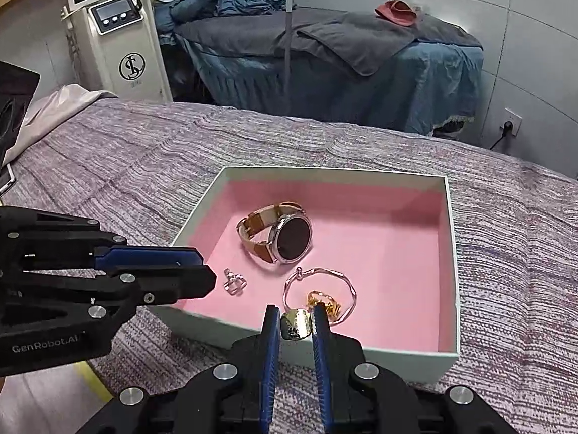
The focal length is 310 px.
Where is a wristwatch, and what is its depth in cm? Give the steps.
Location: (288, 243)
Endpoints: (246, 248), (310, 222)
Size in the image = sqrt((310 - 246)^2 + (248 - 222)^2) = 69 px
Physical size ≈ 5.5 cm
Distance from the camera = focal length * physical size / size in the image = 310 * 5.5 / 69 = 24.7 cm
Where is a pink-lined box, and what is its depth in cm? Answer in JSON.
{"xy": [383, 229], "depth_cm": 25.8}
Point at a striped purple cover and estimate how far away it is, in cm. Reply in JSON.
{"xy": [544, 300], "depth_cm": 17.6}
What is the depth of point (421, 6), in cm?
99.4
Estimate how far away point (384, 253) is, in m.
0.241
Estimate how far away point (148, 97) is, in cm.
128.6
